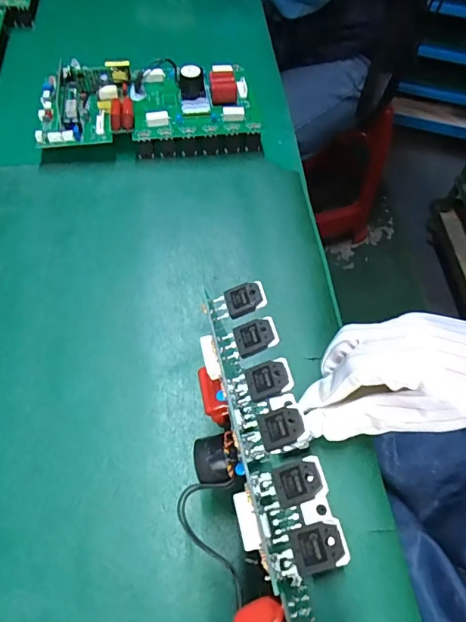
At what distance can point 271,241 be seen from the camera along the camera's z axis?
40.6cm

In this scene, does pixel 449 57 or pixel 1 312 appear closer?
pixel 1 312

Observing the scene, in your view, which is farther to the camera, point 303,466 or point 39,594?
point 39,594

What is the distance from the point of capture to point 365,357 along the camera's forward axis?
0.27 meters

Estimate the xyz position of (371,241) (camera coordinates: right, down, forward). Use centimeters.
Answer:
(43.0, -21.8, 136.1)

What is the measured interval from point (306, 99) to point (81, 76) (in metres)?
0.51

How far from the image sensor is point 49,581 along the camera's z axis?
256 mm

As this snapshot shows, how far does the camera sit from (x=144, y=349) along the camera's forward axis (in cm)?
34.0

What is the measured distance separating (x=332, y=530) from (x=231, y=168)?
1.236ft

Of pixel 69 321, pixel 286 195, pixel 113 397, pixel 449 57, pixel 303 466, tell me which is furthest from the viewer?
pixel 449 57

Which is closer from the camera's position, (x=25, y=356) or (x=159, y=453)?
(x=159, y=453)

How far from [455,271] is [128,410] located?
112.8cm

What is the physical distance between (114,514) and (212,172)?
33.0 cm

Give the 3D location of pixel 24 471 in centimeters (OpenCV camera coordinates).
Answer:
(-13.7, 10.6, 28.7)

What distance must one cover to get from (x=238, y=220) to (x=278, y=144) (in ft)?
0.40

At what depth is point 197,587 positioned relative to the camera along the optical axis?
25.7 cm

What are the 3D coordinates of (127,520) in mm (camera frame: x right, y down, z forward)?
(-67, 132, 276)

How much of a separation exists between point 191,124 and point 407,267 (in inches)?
39.72

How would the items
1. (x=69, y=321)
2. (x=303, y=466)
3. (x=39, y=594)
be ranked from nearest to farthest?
(x=303, y=466), (x=39, y=594), (x=69, y=321)

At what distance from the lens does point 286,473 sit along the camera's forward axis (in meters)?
0.18

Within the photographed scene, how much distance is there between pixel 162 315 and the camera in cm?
35.7

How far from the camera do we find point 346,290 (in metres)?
1.23

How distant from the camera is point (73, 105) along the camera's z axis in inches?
17.15
